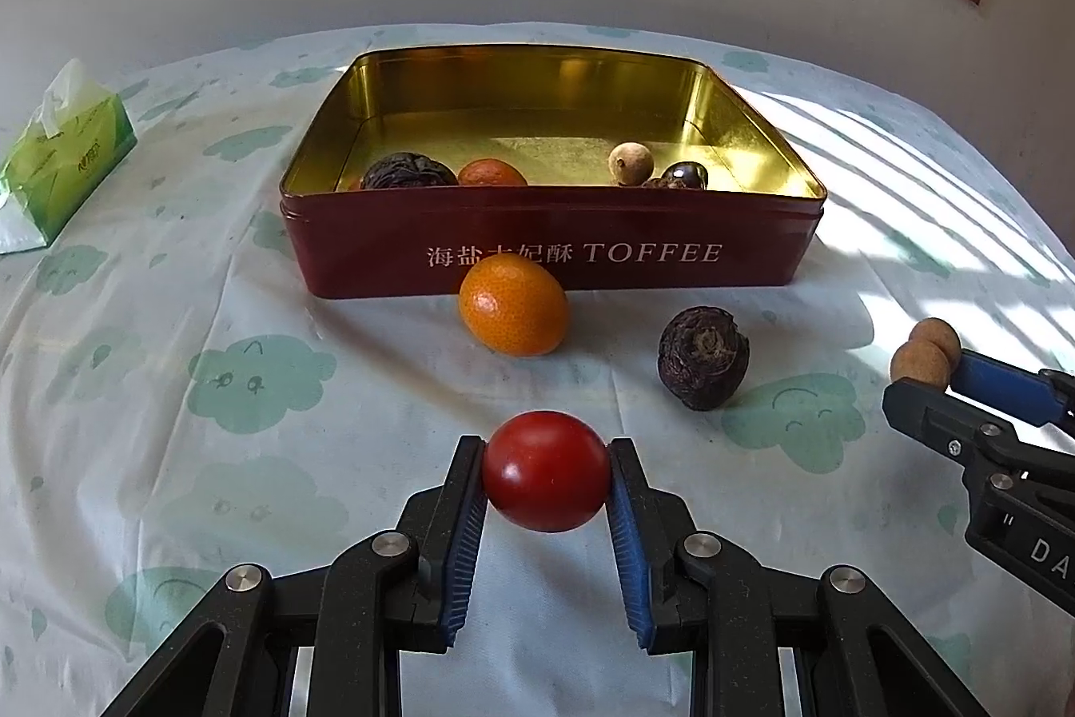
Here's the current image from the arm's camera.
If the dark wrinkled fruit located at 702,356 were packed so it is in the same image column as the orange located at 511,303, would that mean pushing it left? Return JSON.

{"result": "yes"}

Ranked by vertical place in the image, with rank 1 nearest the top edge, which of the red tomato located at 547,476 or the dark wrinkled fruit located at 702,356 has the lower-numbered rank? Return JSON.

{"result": "the dark wrinkled fruit"}

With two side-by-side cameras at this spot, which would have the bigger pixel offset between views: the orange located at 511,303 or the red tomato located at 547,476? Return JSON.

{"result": "the red tomato"}

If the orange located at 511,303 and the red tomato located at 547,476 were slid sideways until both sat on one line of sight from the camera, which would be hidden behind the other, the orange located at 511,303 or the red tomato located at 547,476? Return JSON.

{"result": "the orange"}

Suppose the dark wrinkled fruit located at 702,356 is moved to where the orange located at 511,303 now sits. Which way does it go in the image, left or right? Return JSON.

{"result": "left"}

